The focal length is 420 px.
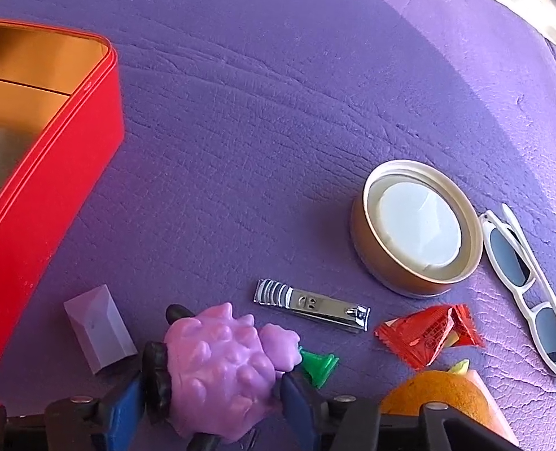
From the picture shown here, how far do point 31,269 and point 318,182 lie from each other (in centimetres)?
16.1

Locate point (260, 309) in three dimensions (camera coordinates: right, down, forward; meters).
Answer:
(-0.008, 0.040, 0.197)

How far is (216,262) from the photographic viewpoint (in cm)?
20.4

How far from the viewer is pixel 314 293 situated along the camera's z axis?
0.665ft

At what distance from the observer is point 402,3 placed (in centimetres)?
40.9

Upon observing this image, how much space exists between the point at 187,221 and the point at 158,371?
94 millimetres

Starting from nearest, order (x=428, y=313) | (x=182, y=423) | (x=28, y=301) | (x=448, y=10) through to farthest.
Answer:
(x=182, y=423), (x=28, y=301), (x=428, y=313), (x=448, y=10)

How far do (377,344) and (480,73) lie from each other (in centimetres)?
31.6

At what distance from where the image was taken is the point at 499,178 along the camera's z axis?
11.53 inches

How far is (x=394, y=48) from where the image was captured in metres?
0.35

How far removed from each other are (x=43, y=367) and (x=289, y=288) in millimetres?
121

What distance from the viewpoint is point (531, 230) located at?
0.907ft

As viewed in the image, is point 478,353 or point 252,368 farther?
point 478,353

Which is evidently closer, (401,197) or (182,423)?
(182,423)

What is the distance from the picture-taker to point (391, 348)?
0.645ft

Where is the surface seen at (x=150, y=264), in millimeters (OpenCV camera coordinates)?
(-61, 18, 196)

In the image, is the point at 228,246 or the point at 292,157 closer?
the point at 228,246

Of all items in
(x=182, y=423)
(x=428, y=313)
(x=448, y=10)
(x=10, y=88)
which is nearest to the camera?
(x=182, y=423)

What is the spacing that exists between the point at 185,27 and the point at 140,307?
0.737ft

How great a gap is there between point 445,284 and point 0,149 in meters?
0.26

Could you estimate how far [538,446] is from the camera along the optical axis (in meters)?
0.19

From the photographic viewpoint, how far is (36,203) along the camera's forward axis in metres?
0.15

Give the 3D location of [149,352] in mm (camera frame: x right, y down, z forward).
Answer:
(-45, 45, 141)
